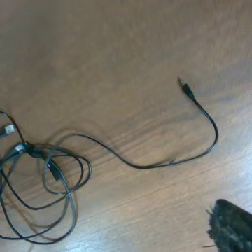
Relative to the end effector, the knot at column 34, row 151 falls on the left.
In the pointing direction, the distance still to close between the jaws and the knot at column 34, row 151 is 252 mm.
